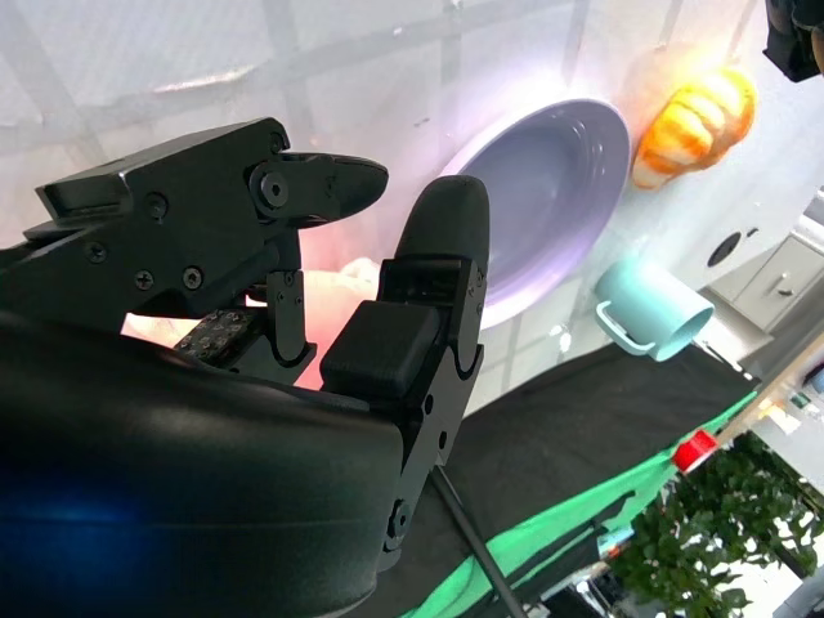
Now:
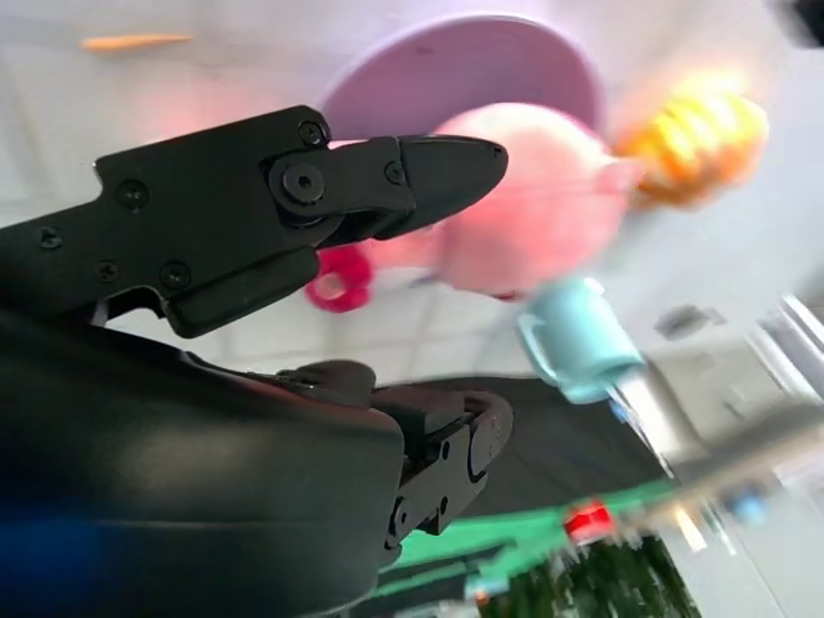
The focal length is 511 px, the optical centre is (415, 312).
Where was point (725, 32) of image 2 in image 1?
[705, 24]
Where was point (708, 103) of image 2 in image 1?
[709, 85]
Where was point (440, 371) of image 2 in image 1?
[531, 372]
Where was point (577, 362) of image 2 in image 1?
[663, 330]
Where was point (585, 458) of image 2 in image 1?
[672, 395]
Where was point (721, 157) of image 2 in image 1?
[737, 126]
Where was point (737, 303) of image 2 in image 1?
[770, 213]
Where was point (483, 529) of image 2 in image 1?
[605, 491]
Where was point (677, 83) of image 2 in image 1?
[676, 76]
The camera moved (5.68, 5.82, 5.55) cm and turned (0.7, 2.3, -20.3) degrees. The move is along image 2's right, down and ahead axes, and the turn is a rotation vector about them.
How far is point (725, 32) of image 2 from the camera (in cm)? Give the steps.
Same point in image 1: (705, 24)
Lens distortion: small
With the camera's turn undone = (705, 24) rotated by (-0.7, -2.3, 20.3) degrees = (755, 150)
Disparity in y = 150 - 32 = 118 px
Pixels from centre = 150 - 312 = -162 px
Depth = (focal length · move down - pixels from centre · move ahead) / disparity = (511 · 5.82 - (-162) · 5.55) / 118 = (2974.02 - (-899.1)) / 118 = 3873.12 / 118 = 32.8 cm
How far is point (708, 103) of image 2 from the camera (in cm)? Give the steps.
Same point in image 1: (709, 85)
Lens distortion: small
With the camera's turn undone = (709, 85) rotated by (-0.7, -2.3, 20.3) degrees = (739, 207)
Disparity in y = 207 - 103 = 104 px
Pixels from centre = 207 - 312 = -105 px
Depth = (focal length · move down - pixels from centre · move ahead) / disparity = (511 · 5.82 - (-105) · 5.55) / 104 = (2974.02 - (-582.75)) / 104 = 3556.77 / 104 = 34.2 cm
